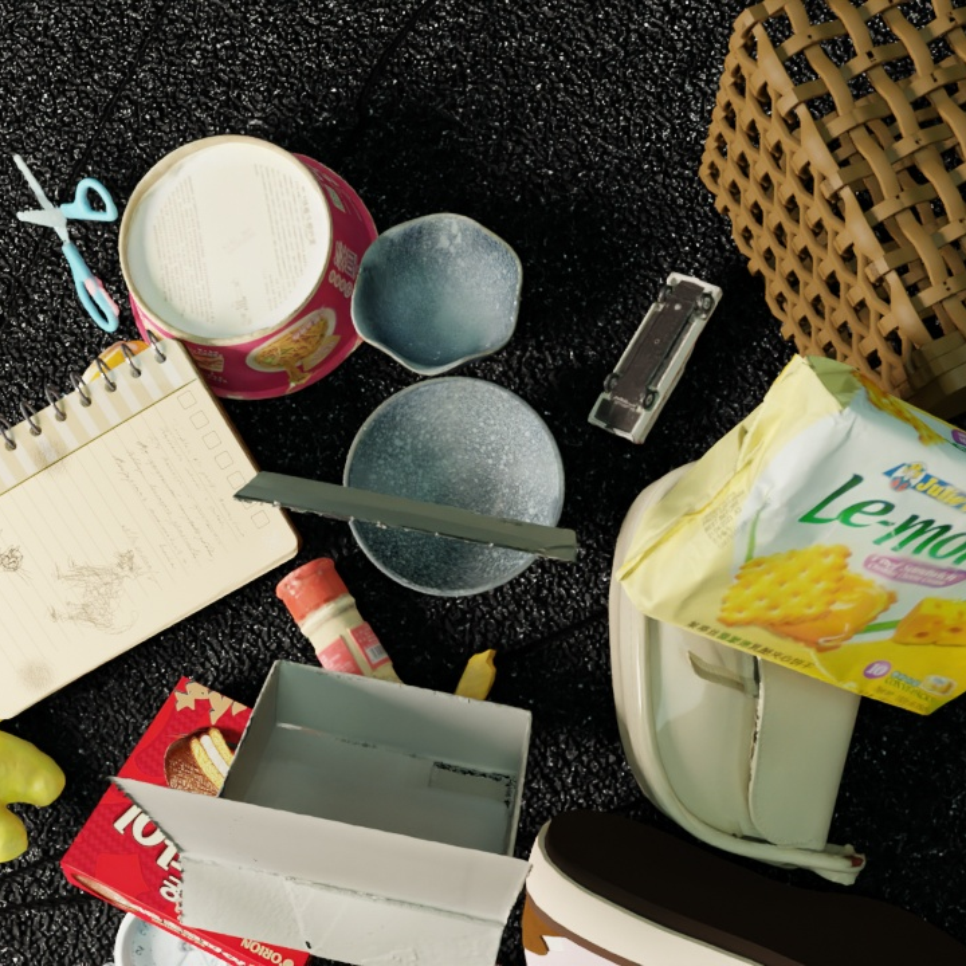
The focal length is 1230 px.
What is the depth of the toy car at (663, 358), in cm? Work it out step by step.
Endpoints: (698, 279), (612, 433)
Physical span ≈ 11.4 cm
Span in pixels = sqrt((698 - 612)^2 + (433 - 279)^2) = 176 px
Distance = focal length * physical span / span in pixels = 1230 * 11.4 / 176 = 79.7 cm
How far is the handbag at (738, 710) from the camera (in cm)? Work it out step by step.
Endpoints: (618, 534), (861, 870)
Physical span ≈ 24.2 cm
Span in pixels = sqrt((861 - 618)^2 + (870 - 534)^2) = 415 px
Distance = focal length * physical span / span in pixels = 1230 * 24.2 / 415 = 71.7 cm
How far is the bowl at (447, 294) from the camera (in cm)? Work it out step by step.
Endpoints: (352, 294), (521, 293)
Physical span ≈ 11.0 cm
Span in pixels = sqrt((521 - 352)^2 + (294 - 293)^2) = 169 px
Distance = focal length * physical span / span in pixels = 1230 * 11.0 / 169 = 80.1 cm
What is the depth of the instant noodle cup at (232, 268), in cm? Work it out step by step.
Endpoints: (244, 135), (244, 399)
Physical span ≈ 17.3 cm
Span in pixels = 399 - 135 = 264 px
Distance = focal length * physical span / span in pixels = 1230 * 17.3 / 264 = 80.6 cm
